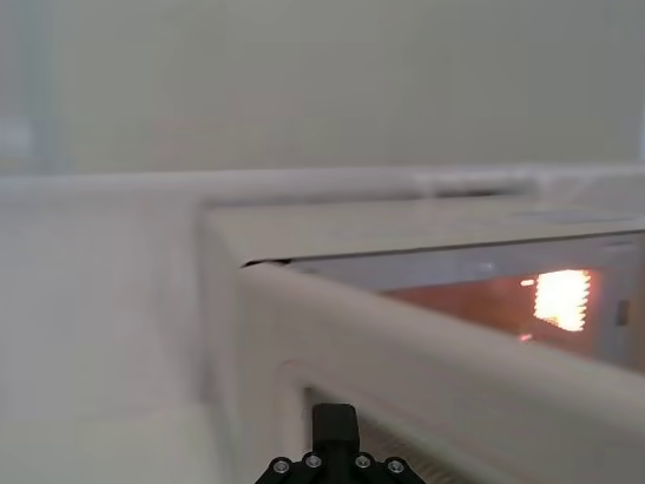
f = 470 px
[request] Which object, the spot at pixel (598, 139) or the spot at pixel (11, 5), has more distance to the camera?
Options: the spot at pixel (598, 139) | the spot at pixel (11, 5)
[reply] the spot at pixel (598, 139)
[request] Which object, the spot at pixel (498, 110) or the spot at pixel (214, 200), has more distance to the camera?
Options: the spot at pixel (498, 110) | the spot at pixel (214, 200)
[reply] the spot at pixel (498, 110)
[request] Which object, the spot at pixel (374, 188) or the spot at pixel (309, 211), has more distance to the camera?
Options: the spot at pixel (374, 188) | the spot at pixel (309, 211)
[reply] the spot at pixel (374, 188)
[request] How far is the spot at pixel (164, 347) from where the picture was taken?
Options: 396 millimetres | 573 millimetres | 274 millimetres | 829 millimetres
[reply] 573 millimetres
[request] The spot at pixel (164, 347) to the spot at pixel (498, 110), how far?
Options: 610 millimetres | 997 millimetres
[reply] 610 millimetres
